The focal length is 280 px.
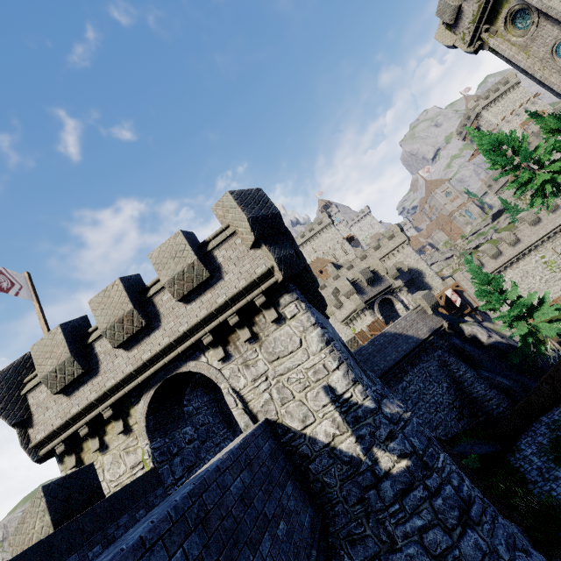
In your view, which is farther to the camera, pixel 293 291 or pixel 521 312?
pixel 521 312

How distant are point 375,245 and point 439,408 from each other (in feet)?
107

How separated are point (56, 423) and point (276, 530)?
807 centimetres

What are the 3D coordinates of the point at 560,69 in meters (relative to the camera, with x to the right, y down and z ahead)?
(18.95, -14.27, 18.98)

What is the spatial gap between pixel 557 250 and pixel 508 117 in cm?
4106

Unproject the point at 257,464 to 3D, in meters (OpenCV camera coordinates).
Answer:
(-0.50, 3.93, 6.00)

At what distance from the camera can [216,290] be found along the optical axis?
8586 mm

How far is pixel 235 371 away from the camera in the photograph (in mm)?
8422

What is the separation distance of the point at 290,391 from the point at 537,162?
2987 centimetres

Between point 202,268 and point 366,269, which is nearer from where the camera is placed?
point 202,268

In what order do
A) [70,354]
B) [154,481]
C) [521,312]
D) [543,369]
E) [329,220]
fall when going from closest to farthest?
[154,481], [70,354], [521,312], [543,369], [329,220]

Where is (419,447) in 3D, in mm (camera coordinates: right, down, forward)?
(3454, 4151, 6973)

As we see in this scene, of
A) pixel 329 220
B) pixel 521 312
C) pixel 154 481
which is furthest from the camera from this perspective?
pixel 329 220

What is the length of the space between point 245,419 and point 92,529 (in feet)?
12.6

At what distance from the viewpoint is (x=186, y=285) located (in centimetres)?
850

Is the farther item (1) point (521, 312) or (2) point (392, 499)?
(1) point (521, 312)

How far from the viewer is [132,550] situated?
117 inches

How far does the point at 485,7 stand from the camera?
1998 cm

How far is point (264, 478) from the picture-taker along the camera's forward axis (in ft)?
19.3

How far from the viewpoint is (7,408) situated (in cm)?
912

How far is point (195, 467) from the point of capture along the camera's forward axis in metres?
9.48

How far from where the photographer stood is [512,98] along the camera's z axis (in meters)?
62.5

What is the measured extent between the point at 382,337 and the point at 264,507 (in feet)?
67.9
